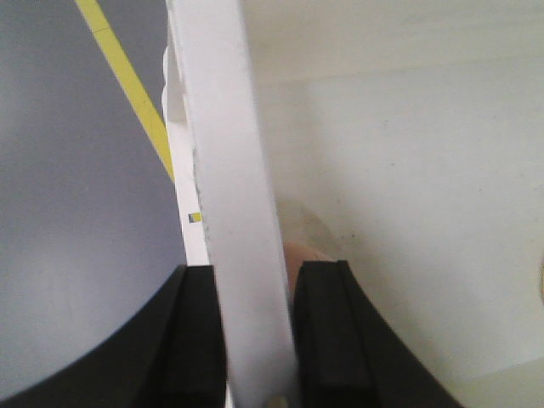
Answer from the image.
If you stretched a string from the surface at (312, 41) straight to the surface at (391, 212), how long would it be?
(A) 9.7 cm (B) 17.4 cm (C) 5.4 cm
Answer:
(B)
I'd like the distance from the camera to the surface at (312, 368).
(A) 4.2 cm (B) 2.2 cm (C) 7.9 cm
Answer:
(C)
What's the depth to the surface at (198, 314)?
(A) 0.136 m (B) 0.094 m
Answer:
(B)
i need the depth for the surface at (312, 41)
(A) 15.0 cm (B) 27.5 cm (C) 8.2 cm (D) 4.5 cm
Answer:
(B)
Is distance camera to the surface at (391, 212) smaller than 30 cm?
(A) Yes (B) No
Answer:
(B)
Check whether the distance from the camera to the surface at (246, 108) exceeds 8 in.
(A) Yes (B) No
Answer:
(B)
